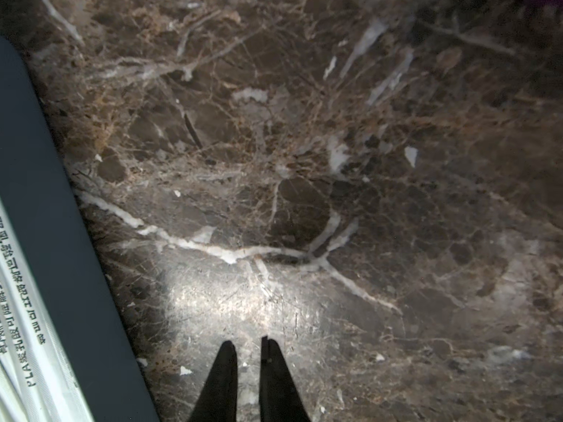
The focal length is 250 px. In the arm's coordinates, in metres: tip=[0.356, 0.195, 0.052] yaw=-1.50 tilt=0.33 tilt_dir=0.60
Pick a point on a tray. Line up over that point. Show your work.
Tray: pixel (23, 196)
Going straight down, the gripper lands at: (259, 297)
Gap right in the picture ≈ -0.100 m
Gap up in the picture ≈ 0.052 m
Picture right, in the arm's axes = (cos(yaw), sin(yaw)) = (cos(-1.50), sin(-1.50)) = (0.071, -0.997)
Picture up, in the arm's axes = (-sin(yaw), cos(yaw)) = (0.997, 0.071)
Move = gap right * picture right + gap up * picture up = -0.100 * (0.071, -0.997) + 0.052 * (0.997, 0.071) = (0.045, 0.103) m
Goal = tip + move = (0.356, 0.195) + (0.045, 0.103) = (0.401, 0.298) m
Distance to move = sqrt(0.045^2 + 0.103^2) = 0.112 m
Already lined up (within 0.02 m)? 0.112 >= 0.02, so no
